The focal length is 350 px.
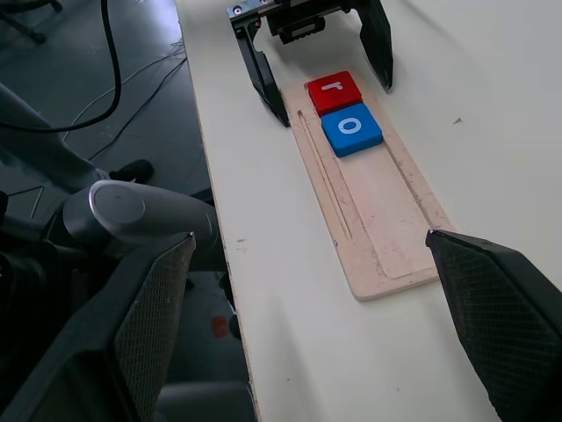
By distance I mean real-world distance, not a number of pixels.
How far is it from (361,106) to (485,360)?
0.194 metres

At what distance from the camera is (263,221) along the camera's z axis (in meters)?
0.219

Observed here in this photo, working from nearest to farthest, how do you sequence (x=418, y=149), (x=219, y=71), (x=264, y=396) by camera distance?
(x=264, y=396) → (x=418, y=149) → (x=219, y=71)

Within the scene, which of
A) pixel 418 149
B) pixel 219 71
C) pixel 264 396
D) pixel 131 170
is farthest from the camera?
pixel 131 170

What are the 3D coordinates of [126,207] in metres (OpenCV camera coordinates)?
(-0.166, -0.002, 0.380)

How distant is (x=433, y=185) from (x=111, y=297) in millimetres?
196

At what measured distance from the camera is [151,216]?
39.5cm

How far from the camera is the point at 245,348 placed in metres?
0.184

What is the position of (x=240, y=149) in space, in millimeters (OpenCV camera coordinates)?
(-26, -44, 252)

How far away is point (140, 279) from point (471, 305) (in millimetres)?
74

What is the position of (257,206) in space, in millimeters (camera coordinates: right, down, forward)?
(-12, -3, 225)

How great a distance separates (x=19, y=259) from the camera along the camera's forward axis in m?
0.297

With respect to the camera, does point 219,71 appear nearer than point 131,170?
Yes

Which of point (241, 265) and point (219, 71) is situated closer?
point (241, 265)

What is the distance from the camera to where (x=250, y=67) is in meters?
0.249

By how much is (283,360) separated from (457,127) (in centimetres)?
18.4

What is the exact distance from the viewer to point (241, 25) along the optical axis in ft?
0.793

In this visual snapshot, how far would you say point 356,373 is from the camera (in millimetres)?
168

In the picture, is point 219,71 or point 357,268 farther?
point 219,71

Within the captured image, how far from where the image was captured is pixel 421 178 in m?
0.212

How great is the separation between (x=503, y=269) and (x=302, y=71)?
9.67 inches

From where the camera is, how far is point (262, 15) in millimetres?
242

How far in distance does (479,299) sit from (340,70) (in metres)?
0.236
